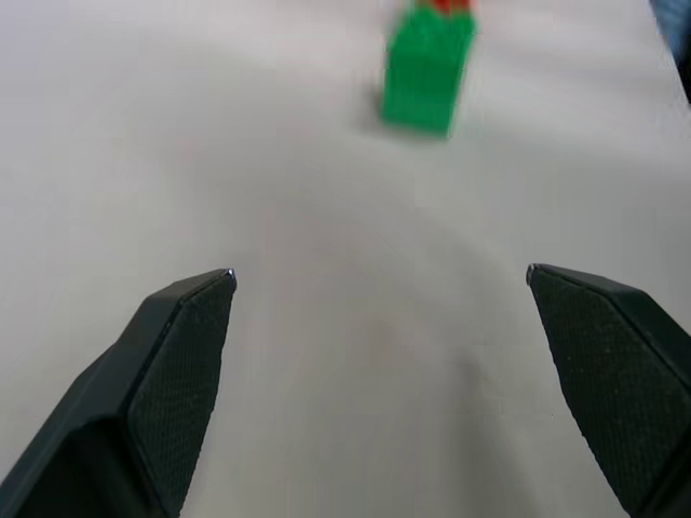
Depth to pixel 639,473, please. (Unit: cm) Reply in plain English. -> Along the camera's viewing axis, pixel 639,473 is 6.4 cm out.
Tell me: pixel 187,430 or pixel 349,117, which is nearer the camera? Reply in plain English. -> When pixel 187,430 and pixel 349,117 are compared by distance to the camera, the closer is pixel 187,430.
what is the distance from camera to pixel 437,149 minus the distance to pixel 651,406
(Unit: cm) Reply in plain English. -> Pixel 437,149 is farther from the camera than pixel 651,406 by 11.7 cm.
